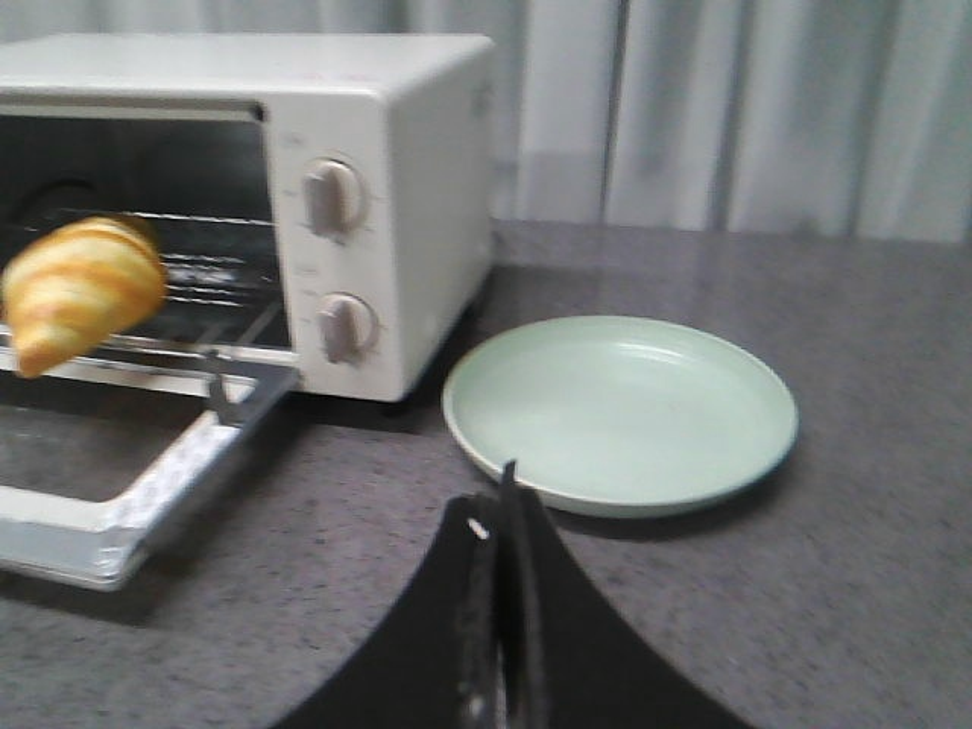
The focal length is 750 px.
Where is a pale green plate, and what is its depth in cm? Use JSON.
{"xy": [626, 416], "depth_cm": 45.1}
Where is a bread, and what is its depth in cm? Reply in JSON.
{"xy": [85, 281], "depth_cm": 39.1}
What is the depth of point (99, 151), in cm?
61.2
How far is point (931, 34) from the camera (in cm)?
61.4
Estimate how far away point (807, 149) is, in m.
0.685
